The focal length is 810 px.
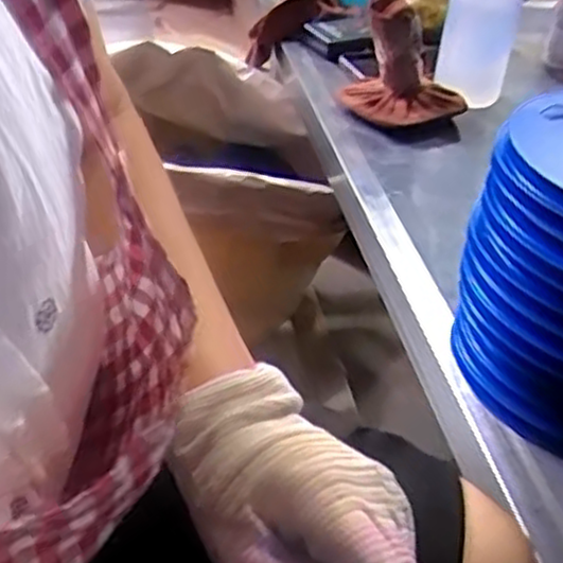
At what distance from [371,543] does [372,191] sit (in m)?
0.434

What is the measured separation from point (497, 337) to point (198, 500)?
0.643 feet

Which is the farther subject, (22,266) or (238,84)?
(238,84)

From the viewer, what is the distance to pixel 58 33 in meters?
0.264

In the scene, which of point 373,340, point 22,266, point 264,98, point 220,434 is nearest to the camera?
point 22,266

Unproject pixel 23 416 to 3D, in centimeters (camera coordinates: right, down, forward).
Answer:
(-8.5, 4.4, 27.2)

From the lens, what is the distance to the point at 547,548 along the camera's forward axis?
1.371ft

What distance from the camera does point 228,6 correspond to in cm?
238.9

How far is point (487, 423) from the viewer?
478mm

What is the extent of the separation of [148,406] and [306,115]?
57.5 centimetres

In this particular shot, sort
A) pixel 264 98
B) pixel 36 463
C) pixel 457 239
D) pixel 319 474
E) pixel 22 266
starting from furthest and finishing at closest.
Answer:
pixel 264 98
pixel 457 239
pixel 319 474
pixel 36 463
pixel 22 266

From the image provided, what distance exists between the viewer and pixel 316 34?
3.132 feet

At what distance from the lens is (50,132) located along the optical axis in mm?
260

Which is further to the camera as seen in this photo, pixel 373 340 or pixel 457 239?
pixel 373 340

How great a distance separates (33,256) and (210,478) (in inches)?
5.37

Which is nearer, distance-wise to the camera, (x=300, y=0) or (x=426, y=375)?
(x=426, y=375)

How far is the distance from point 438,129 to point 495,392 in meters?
0.380

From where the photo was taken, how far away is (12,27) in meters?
0.242

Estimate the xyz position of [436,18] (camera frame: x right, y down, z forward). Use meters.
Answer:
(0.181, -0.306, 0.920)

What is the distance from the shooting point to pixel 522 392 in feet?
1.517

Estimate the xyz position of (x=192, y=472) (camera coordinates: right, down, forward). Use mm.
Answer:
(-39, 84, 363)

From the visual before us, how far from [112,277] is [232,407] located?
0.275ft

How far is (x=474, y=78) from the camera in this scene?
0.892m
